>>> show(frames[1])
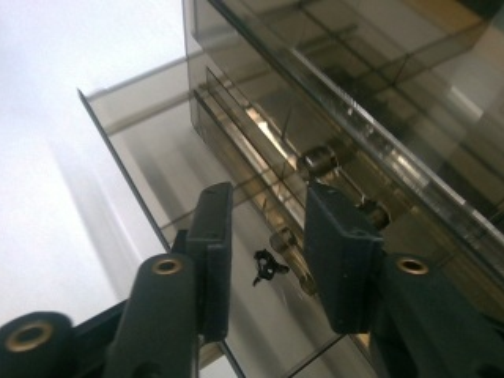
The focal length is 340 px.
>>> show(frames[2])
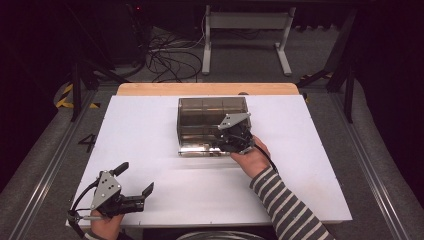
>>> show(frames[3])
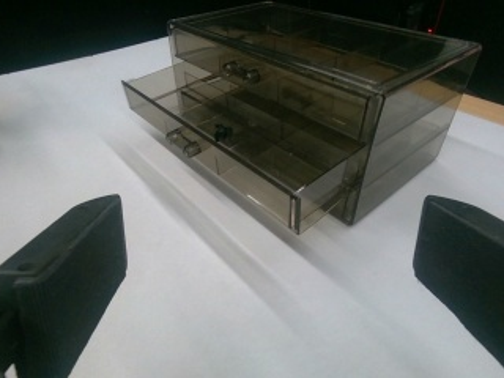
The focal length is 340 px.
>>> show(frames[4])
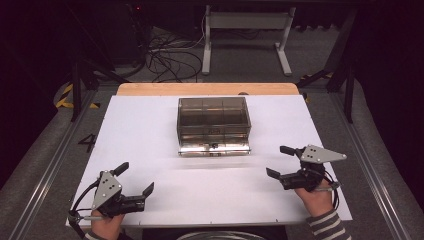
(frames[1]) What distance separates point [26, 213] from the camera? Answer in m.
0.188

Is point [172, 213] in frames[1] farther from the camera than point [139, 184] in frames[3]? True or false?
false

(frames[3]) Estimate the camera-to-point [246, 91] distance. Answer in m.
0.282

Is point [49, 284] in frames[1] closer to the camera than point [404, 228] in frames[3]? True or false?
true

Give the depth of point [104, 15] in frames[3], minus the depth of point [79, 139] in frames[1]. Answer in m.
0.429

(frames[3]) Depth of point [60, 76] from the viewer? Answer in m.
0.498

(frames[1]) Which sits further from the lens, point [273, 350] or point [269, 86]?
point [273, 350]

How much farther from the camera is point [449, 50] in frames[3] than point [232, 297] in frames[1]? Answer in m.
0.078

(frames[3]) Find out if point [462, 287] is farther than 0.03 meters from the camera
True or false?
true

